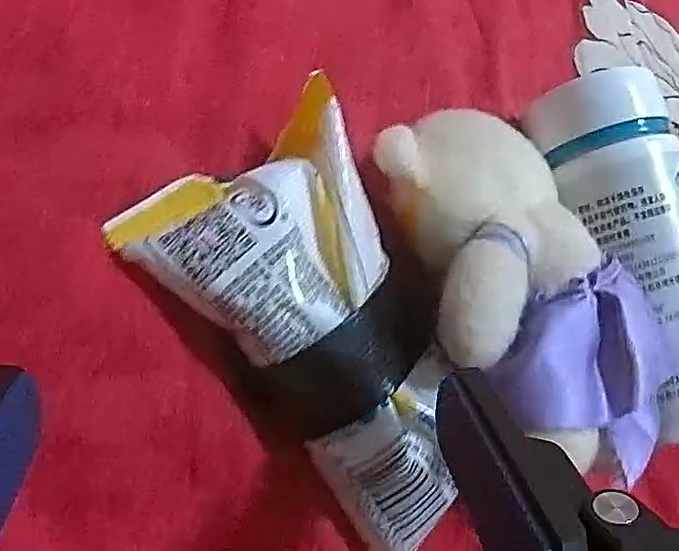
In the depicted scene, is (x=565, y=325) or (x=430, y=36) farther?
(x=430, y=36)

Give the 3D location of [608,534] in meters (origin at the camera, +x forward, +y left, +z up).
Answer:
(0.079, -0.037, -0.035)

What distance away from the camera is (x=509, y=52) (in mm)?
207

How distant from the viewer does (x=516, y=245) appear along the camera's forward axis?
144 millimetres

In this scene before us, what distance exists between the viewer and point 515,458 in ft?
0.316

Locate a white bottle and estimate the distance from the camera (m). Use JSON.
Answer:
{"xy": [641, 240], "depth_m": 0.169}

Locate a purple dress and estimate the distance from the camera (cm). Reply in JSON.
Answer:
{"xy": [573, 348], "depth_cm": 13.7}

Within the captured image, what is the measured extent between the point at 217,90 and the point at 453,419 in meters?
0.099

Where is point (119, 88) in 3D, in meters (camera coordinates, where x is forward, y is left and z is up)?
(0.148, 0.053, 0.045)

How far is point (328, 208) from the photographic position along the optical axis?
14.1cm

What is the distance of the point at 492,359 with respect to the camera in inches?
5.43

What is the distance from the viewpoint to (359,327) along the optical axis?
0.458ft

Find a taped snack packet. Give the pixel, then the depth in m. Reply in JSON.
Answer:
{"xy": [308, 303], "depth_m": 0.135}

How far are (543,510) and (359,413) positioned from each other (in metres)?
0.060

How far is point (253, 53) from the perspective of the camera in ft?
0.543

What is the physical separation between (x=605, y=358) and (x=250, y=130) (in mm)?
102

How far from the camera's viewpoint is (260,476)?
142mm

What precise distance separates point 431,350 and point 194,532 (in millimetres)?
66

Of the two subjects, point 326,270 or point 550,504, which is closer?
point 550,504

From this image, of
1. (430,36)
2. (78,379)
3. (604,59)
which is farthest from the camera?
(604,59)
